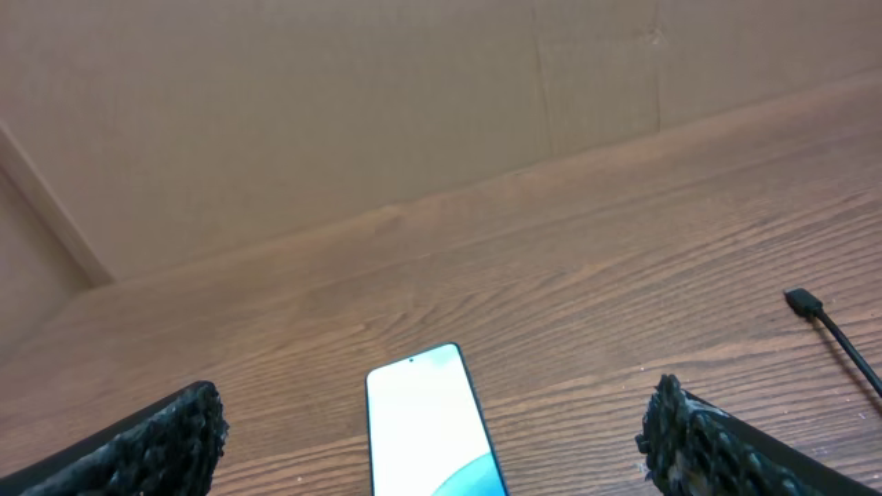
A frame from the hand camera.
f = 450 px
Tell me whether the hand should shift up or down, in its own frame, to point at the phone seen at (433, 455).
down
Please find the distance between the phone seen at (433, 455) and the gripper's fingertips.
193mm
